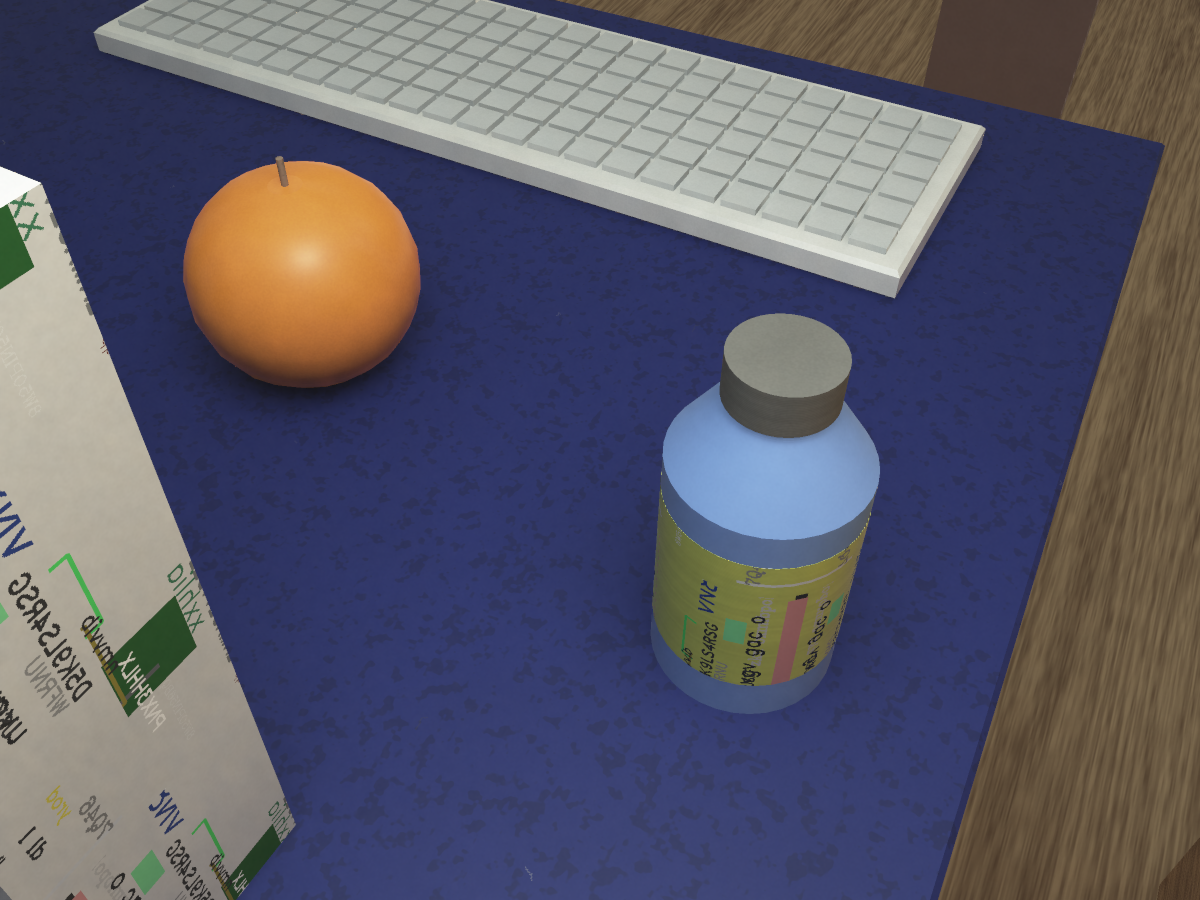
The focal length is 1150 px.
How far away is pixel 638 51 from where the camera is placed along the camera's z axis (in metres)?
0.577

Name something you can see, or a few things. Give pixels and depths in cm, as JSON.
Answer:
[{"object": "keyboard", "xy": [589, 119], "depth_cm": 53.0}]

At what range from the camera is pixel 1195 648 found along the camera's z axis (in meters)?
1.117

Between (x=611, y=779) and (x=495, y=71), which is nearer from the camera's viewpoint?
(x=611, y=779)

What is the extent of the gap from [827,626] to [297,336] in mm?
196

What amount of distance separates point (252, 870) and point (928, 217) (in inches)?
14.18

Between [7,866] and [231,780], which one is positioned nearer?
[7,866]

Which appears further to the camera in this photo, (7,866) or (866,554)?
(866,554)

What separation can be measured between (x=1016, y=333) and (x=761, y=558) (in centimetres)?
22.4

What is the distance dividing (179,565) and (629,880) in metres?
0.147

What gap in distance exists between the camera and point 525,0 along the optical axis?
0.654 m

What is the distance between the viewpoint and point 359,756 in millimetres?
322

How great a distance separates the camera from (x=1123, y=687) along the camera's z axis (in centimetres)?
108.5

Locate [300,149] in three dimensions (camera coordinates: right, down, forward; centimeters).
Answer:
(-14.2, -14.2, 54.2)

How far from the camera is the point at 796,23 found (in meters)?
2.032

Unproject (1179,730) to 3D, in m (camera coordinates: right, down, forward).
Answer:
(0.532, 0.258, 1.054)

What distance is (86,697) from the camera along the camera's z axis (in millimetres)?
213

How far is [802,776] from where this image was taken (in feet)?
1.047
